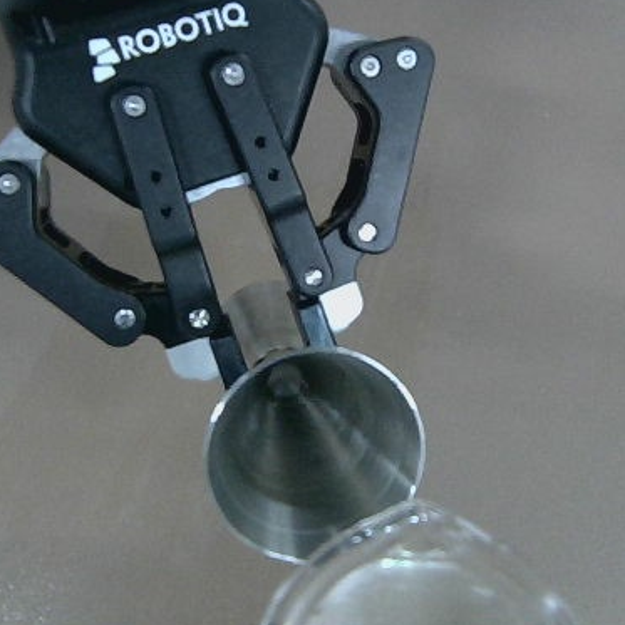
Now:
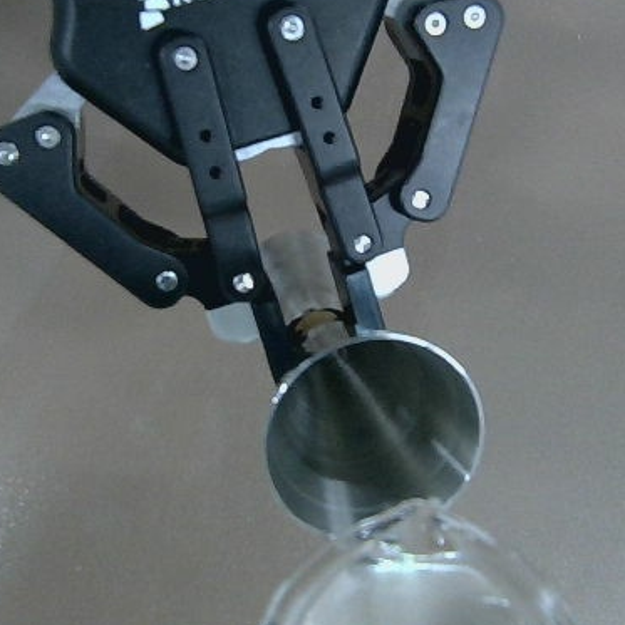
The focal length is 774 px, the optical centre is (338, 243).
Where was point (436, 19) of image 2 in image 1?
[370, 62]
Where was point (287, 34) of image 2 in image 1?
[228, 80]
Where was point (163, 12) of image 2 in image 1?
[114, 66]
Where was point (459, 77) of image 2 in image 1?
[396, 116]
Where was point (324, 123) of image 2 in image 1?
[268, 161]
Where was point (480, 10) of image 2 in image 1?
[411, 53]
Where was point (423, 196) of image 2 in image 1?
[369, 229]
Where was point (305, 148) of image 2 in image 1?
[253, 186]
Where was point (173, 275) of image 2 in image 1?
[130, 313]
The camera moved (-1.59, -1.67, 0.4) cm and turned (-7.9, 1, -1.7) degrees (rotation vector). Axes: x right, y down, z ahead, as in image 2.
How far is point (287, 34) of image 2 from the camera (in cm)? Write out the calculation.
In image 1: (228, 80)
Lens distortion: small
Corrected for the turn = (228, 80) rotated by (7.9, -1, 1.7) degrees = (216, -40)
Parallax in y = -40 − 34 = -74 px
Pixels from centre = -40 − 243 = -283 px
Depth = (focal length × move down − pixels from centre × move ahead) ÷ parallax = (774 × (-1.67) − (-283) × 0.4) ÷ (-74) = (-1292.58 − (-113.2)) ÷ (-74) = -1179.38 ÷ (-74) = 15.9 cm
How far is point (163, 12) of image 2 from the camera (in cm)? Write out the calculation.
In image 1: (114, 66)
Lens distortion: small
Corrected for the turn = (114, 66) rotated by (7.9, -1, 1.7) degrees = (96, -59)
Parallax in y = -59 − 12 = -71 px
Pixels from centre = -59 − 243 = -302 px
Depth = (focal length × move down − pixels from centre × move ahead) ÷ parallax = (774 × (-1.67) − (-302) × 0.4) ÷ (-71) = (-1292.58 − (-120.8)) ÷ (-71) = -1171.78 ÷ (-71) = 16.5 cm
